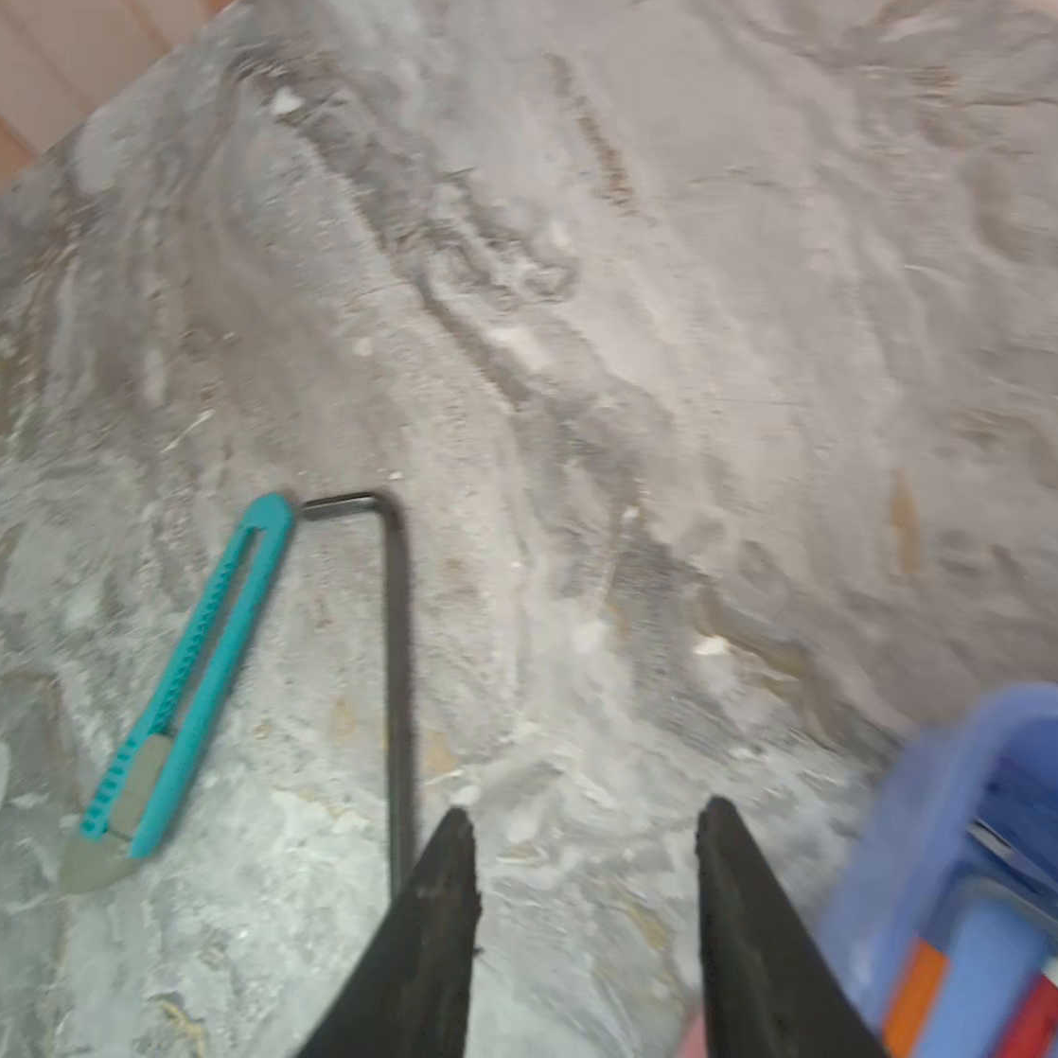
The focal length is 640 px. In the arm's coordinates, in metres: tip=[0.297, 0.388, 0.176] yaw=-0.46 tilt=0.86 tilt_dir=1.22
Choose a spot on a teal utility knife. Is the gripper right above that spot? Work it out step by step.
Teal utility knife: at (147, 780)
Where the gripper would land: (617, 788)
Gap right in the image ≈ -0.185 m
Gap up in the image ≈ 0.003 m
Image right, in the arm's axes = (cos(yaw), sin(yaw)) = (cos(-0.46), sin(-0.46)) = (0.896, -0.444)
Image up, in the arm's axes = (-sin(yaw), cos(yaw)) = (0.444, 0.896)
Move = gap right × image right + gap up × image up = -0.185 × (0.896, -0.444) + 0.003 × (0.444, 0.896) = (-0.164, 0.085) m
Target = tip + move = (0.297, 0.388) + (-0.164, 0.085) = (0.133, 0.473) m
Length of the move = √((-0.164)² + 0.085²) = 0.185 m
Lined up (within 0.02 m)? 0.185 ≥ 0.02, so no
